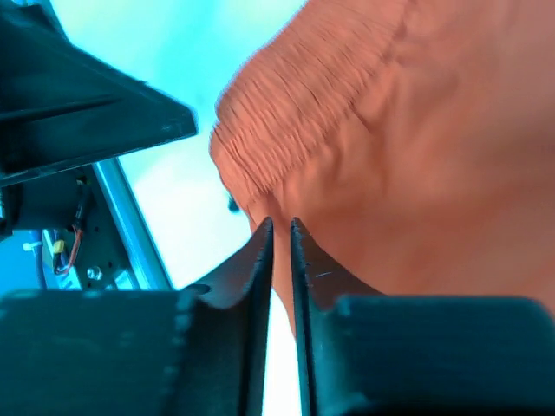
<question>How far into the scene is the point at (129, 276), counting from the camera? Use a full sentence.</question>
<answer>From the viewpoint of this photo, the point at (129, 276) is 32.3 centimeters away.</answer>
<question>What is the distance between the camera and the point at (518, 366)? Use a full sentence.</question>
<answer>The camera is separated from the point at (518, 366) by 3.1 centimeters.</answer>
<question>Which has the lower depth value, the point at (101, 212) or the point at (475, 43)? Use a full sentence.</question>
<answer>Looking at the point at (101, 212) and the point at (475, 43), what sits nearer the lens is the point at (475, 43).</answer>
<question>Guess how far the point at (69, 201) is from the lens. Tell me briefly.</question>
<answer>The point at (69, 201) sits 33.7 centimeters from the camera.</answer>
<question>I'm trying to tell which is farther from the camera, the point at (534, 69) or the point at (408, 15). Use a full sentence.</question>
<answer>Comparing the point at (534, 69) with the point at (408, 15), the object at greater depth is the point at (408, 15).</answer>
